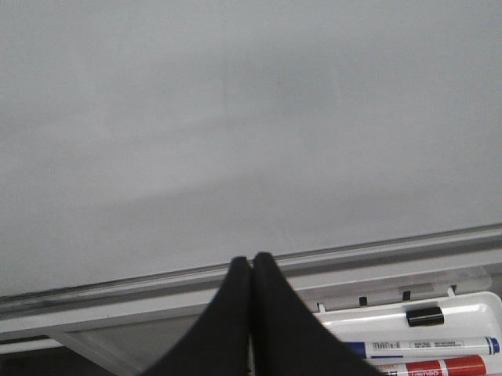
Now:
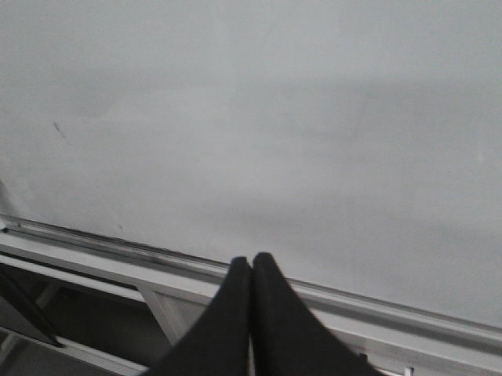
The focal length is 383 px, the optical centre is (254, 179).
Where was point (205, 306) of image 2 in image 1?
[123, 326]
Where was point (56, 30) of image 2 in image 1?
out of view
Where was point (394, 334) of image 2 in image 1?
[292, 282]
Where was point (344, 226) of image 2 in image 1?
[196, 207]
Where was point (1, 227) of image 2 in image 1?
out of view
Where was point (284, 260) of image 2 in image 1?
[165, 256]
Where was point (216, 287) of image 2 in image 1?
[123, 304]
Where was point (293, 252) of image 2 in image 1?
[168, 246]
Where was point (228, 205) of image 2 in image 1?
[83, 226]
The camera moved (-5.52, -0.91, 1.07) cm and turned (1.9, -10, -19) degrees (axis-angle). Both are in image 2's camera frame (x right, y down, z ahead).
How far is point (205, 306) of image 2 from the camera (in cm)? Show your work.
Same point in image 1: (123, 326)
Lens distortion: small
With the camera's turn undone = (123, 326) rotated by (-1.9, 10, 19) degrees = (152, 294)
Shift in x = 152 − 205 = -53 px
Pixels from centre = 152 − 254 = -102 px
Depth = (focal length × move right − pixels from centre × move ahead) / shift = (383 × (-5.52) − (-102) × 1.07) / (-53) = (-2114.16 − (-109.14)) / (-53) = -2005.02 / (-53) = 37.8 cm
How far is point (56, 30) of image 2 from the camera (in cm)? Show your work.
Same point in image 1: out of view, so can't triangulate
Depth by eye ≈ 20.7 cm
